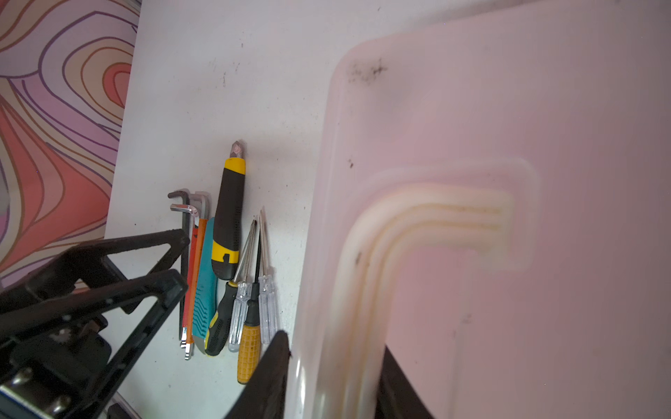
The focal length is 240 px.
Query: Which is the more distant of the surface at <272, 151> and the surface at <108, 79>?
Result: surface at <108, 79>
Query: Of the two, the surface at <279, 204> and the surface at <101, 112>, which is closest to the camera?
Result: surface at <279, 204>
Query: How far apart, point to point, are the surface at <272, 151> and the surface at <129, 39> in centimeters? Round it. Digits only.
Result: 54
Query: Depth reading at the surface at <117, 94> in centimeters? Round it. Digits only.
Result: 53
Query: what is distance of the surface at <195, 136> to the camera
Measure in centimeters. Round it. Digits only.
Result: 36
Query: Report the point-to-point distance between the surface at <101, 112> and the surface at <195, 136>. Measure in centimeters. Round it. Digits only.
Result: 33
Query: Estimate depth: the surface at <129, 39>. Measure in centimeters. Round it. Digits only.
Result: 53
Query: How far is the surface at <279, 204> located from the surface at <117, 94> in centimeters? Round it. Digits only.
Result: 54
